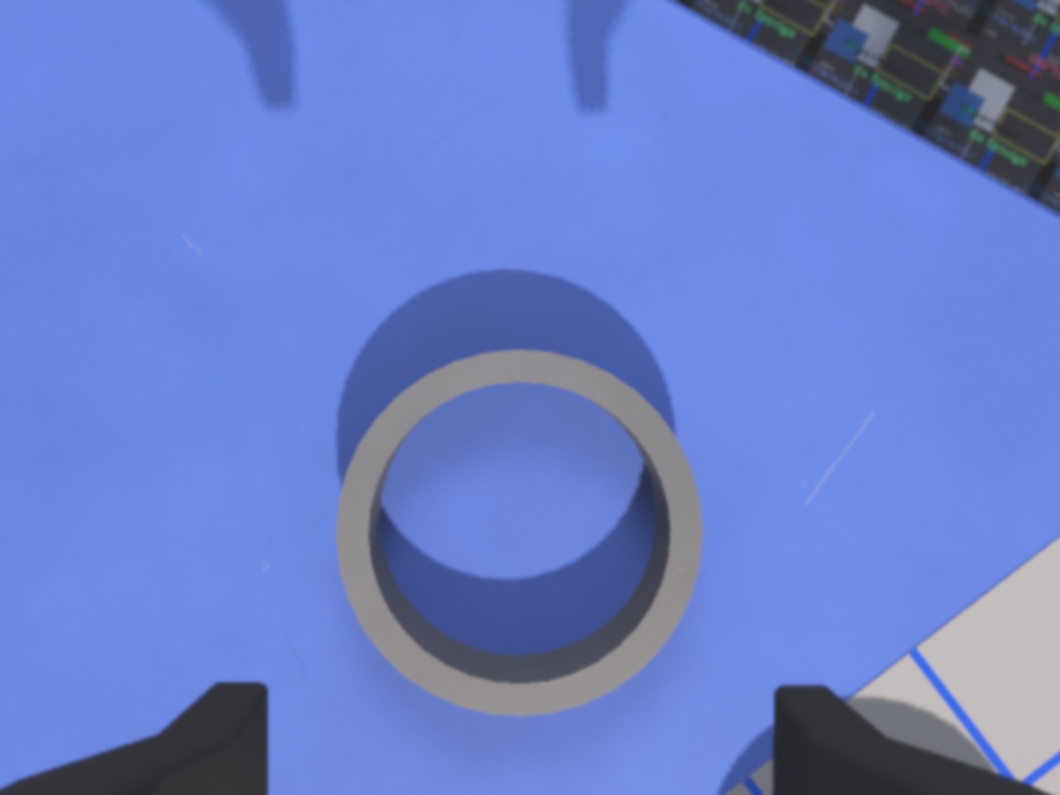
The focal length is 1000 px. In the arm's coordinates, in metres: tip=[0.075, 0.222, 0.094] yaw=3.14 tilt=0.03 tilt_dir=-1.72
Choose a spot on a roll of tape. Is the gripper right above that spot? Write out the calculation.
Roll of tape: at (528, 672)
Spot straight below the gripper: (512, 551)
Gap right in the picture ~ 0.004 m
Gap up in the picture ~ -0.028 m
Picture right, in the arm's axes = (cos(yaw), sin(yaw)) = (cos(3.14), sin(3.14)) = (-1.000, 0.002)
Picture up, in the arm's axes = (-sin(yaw), cos(yaw)) = (-0.002, -1.000)
Move = gap right * picture right + gap up * picture up = 0.004 * (-1.000, 0.002) + (-0.028) * (-0.002, -1.000) = (-0.004, 0.028) m
Target = tip + move = (0.075, 0.222) + (-0.004, 0.028) = (0.071, 0.250) m
Distance to move = sqrt((-0.004)**2 + 0.028**2) = 0.028 m
Lined up (within 0.02 m)? 0.028 >= 0.02, so no
